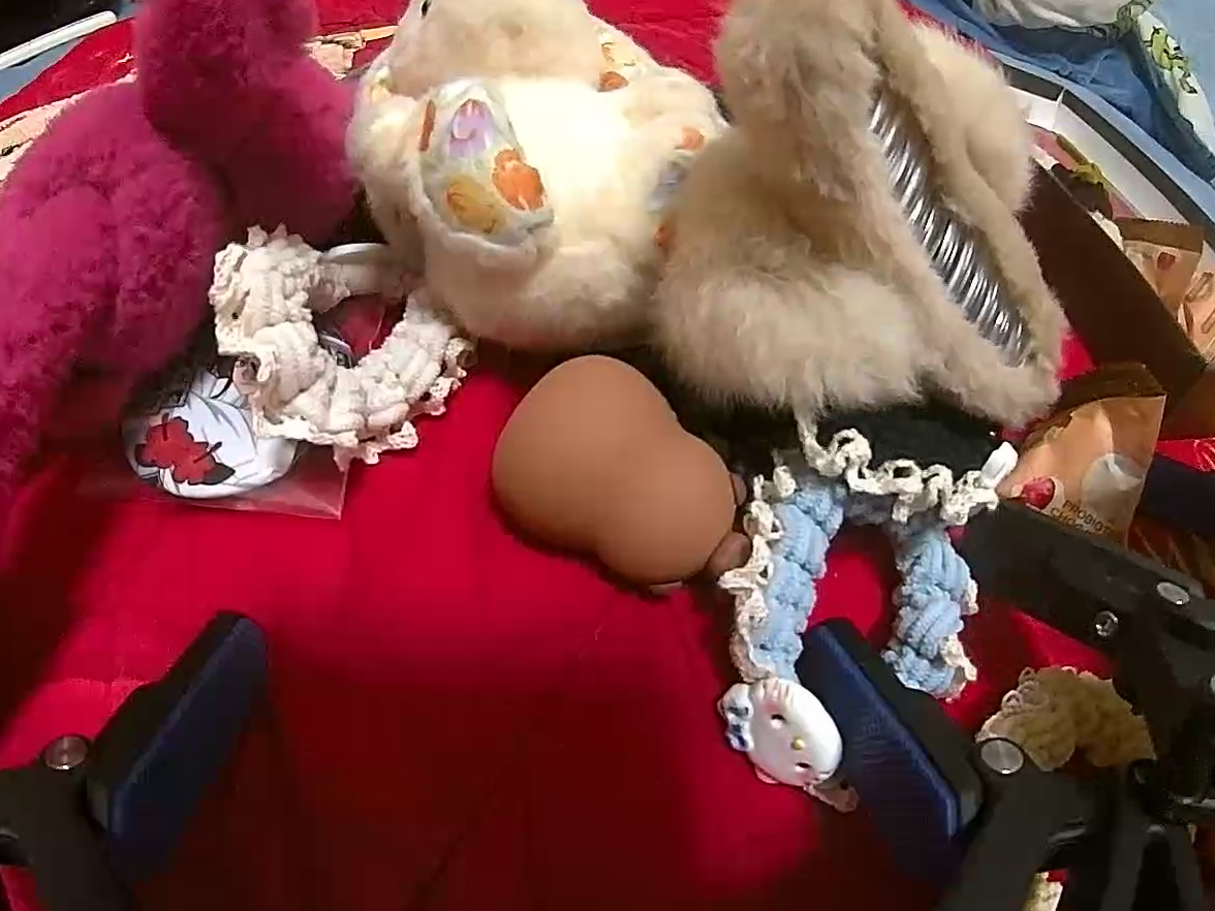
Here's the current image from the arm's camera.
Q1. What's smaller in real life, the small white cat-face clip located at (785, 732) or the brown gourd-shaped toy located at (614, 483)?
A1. the small white cat-face clip

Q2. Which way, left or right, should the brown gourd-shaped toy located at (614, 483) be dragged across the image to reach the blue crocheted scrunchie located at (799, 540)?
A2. right

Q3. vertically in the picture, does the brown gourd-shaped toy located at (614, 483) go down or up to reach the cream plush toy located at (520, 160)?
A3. up

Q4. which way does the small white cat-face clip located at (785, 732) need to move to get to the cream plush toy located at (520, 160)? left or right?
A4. left

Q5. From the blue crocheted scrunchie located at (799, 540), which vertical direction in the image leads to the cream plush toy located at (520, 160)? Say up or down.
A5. up

